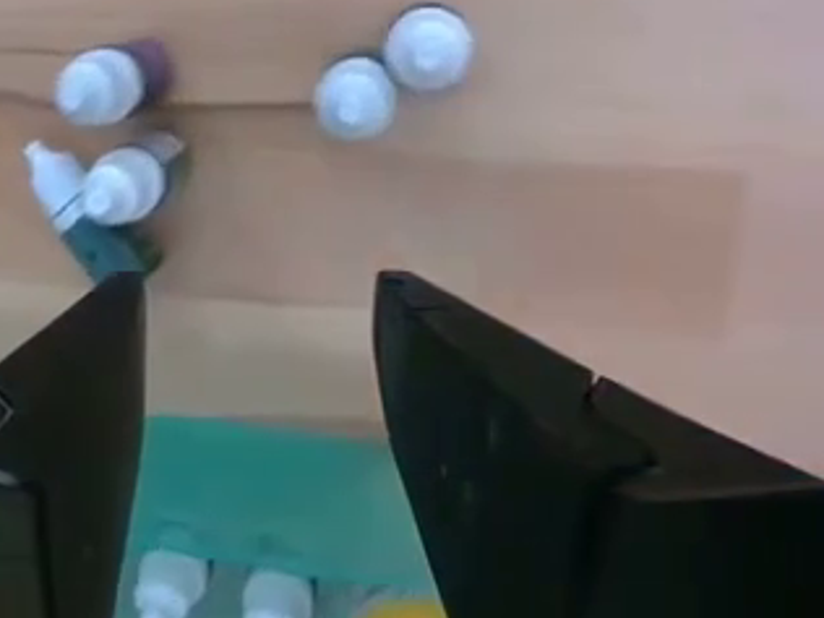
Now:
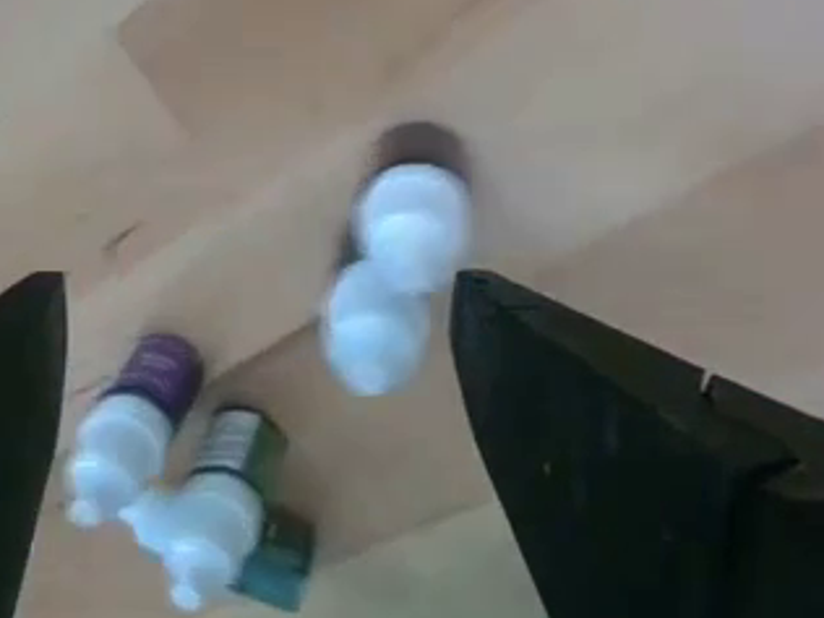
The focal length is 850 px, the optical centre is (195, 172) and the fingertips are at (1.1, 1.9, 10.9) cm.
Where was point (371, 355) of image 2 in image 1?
[358, 107]
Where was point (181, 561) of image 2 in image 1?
[100, 184]
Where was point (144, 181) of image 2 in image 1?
out of view
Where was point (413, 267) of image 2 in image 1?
[419, 70]
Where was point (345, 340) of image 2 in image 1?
[343, 88]
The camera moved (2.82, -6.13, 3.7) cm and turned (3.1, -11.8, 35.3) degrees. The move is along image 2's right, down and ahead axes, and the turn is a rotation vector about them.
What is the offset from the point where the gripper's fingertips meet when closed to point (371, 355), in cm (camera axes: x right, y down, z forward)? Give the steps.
Same point in image 1: (358, 107)
Lens distortion: small
With the camera's turn undone = (358, 107) rotated by (-3.1, 11.8, -35.3) degrees = (478, 8)
Parallax in y = 8 - 355 = -347 px
Pixels from centre = 8 - 172 = -164 px
Depth = (focal length · move down - pixels from centre · move ahead) / parallax = (850 · (-6.13) - (-164) · 3.7) / (-347) = (-5210.5 - (-606.8)) / (-347) = -4603.7 / (-347) = 13.3 cm
Right of the camera = (x - centre x) · depth / focal length = (371 - 195) · 13.3 / 850 = 2.8 cm
Down from the camera = (y - centre y) · depth / focal length = (355 - 172) · 13.3 / 850 = 2.9 cm
Offset = (right, down, depth) - fingertips = (2.8, 2.9, 13.3) - (1.1, 1.9, 10.9) = (1.7, 1.0, 2.4) cm
Between the fingers? no
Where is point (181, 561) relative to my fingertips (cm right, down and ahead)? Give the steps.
Same point in image 1: (100, 184)
Lens distortion: small
With the camera's turn undone = (100, 184) rotated by (-3.1, 11.8, -35.3) degrees = (303, 228)
Parallax in y = 228 - 561 = -333 px
Pixels from centre = 228 - 172 = 56 px
Depth = (focal length · move down - pixels from centre · move ahead) / parallax = (850 · (-6.13) - 56 · 3.7) / (-333) = (-5210.5 - 207.2) / (-333) = -5417.7 / (-333) = 16.3 cm
Right of the camera = (x - centre x) · depth / focal length = (181 - 195) · 16.3 / 850 = -0.3 cm
Down from the camera = (y - centre y) · depth / focal length = (561 - 172) · 16.3 / 850 = 7.5 cm
Offset = (right, down, depth) - fingertips = (-0.3, 7.5, 16.3) - (1.1, 1.9, 10.9) = (-1.4, 5.6, 5.4) cm
Between the fingers? no
